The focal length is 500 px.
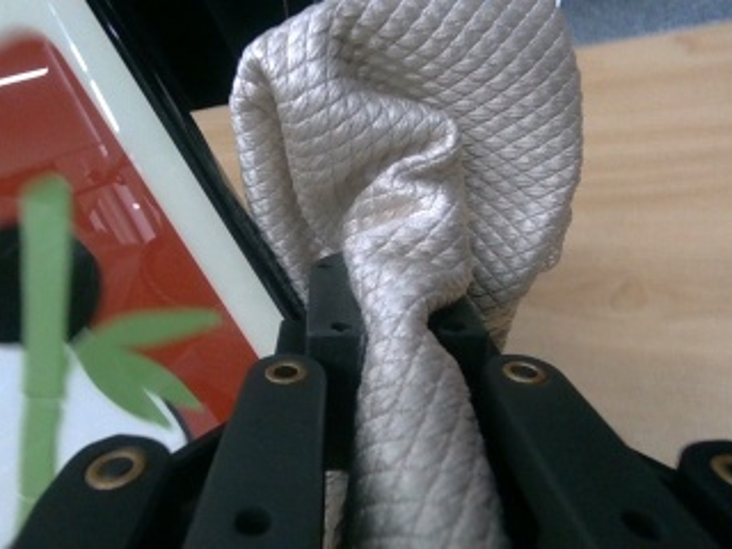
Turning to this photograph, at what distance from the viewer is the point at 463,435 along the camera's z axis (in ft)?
0.223

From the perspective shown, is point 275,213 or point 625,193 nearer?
point 275,213

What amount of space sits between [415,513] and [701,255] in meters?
0.193

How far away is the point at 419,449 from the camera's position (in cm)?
6.6

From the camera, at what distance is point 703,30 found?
289 mm

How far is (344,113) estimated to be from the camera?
0.086m

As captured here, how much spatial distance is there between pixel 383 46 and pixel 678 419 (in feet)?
0.511

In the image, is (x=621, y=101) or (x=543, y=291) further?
(x=621, y=101)

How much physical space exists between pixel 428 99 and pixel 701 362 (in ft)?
0.487

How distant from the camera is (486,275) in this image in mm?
111

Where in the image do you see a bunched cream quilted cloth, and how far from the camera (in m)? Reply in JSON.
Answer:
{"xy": [415, 172], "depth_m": 0.091}

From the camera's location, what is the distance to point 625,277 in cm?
20.8

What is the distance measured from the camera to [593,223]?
0.757 feet

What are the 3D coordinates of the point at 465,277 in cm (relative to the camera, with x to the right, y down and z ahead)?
(1.9, 0.1, 9.6)

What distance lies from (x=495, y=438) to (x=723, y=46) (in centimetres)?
30.2

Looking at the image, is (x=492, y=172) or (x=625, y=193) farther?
(x=625, y=193)

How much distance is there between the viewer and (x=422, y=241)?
9.1 cm

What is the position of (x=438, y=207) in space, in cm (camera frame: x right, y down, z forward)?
(1.3, -1.2, 9.2)
